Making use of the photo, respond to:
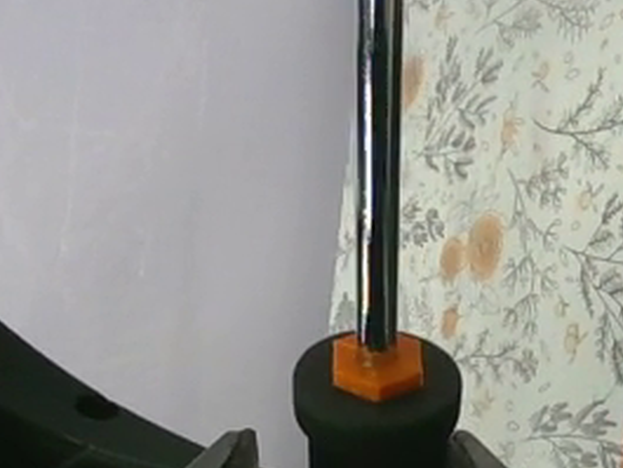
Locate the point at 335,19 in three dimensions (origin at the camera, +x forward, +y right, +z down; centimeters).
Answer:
(83.8, 2.2, -18.6)

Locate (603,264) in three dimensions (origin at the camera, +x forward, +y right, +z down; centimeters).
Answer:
(42.2, 13.5, 1.4)

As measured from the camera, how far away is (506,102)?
53.1 cm

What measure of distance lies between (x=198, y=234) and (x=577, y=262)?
1.354ft

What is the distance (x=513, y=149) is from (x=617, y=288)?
0.131 metres

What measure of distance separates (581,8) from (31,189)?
1.506 ft

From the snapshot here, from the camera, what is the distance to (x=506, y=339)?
0.491m

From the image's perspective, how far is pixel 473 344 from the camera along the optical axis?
1.719 ft

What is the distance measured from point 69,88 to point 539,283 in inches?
17.72

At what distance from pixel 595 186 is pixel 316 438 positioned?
341 millimetres

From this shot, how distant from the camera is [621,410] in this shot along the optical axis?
391mm

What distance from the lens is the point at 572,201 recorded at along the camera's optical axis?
0.453 meters

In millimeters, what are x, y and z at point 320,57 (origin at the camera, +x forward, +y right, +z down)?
(832, 9, -153)

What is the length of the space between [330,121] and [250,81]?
7.8 cm

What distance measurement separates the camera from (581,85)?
1.518 ft

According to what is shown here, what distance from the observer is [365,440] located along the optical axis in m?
0.125

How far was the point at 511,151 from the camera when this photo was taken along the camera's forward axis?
0.517 metres

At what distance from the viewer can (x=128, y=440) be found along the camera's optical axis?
0.636ft
